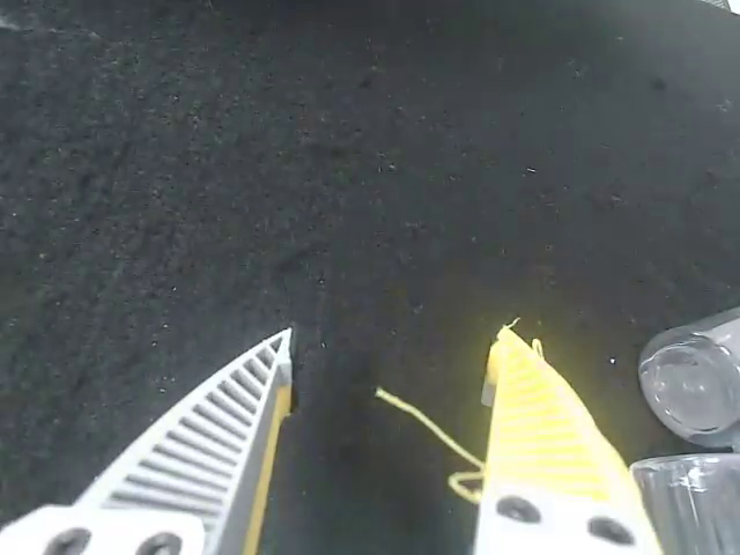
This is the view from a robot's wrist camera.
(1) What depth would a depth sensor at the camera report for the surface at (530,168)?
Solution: Roughly 247 millimeters
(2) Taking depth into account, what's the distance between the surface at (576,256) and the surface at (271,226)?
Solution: Roughly 131 millimeters
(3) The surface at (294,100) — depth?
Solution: Roughly 230 millimeters
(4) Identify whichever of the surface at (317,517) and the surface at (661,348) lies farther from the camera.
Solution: The surface at (661,348)
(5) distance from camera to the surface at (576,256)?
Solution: Roughly 228 millimeters
